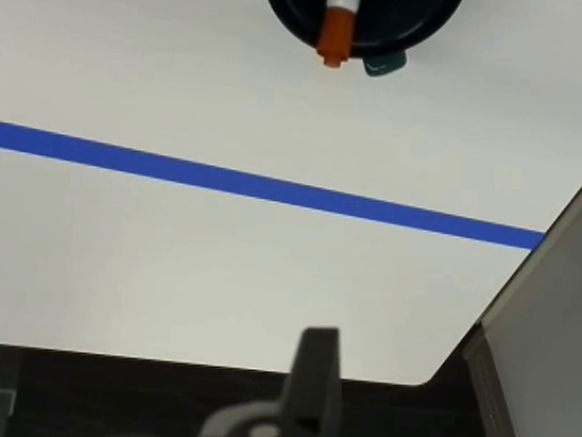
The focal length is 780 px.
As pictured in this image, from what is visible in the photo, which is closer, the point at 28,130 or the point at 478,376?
the point at 28,130

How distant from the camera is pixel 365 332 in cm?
76.0

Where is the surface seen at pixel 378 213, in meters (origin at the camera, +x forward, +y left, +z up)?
(0.641, -0.073, 0.004)

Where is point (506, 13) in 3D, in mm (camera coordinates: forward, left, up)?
(511, -143, 136)

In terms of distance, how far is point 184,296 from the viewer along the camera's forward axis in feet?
2.302

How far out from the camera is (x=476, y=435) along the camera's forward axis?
8.048ft

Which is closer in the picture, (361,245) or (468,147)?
(468,147)

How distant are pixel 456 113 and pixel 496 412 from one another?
1.427 m

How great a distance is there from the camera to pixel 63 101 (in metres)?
0.549

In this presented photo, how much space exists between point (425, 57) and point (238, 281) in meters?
0.267

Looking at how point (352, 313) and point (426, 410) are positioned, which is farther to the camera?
point (426, 410)

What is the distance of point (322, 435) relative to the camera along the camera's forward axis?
125 millimetres

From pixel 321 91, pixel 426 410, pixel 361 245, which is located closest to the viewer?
pixel 321 91

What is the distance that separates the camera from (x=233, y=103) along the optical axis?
0.556m

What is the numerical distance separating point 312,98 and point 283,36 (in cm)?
5.4

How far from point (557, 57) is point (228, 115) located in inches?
9.22

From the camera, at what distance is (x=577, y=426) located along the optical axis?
1.526 metres

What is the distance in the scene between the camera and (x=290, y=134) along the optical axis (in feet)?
1.892

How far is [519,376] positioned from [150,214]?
4.421 ft

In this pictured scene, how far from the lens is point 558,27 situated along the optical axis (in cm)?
51.9

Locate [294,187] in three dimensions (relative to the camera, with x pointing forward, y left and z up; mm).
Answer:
(615, -4, 24)

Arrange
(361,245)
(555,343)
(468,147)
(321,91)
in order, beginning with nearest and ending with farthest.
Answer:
1. (321,91)
2. (468,147)
3. (361,245)
4. (555,343)
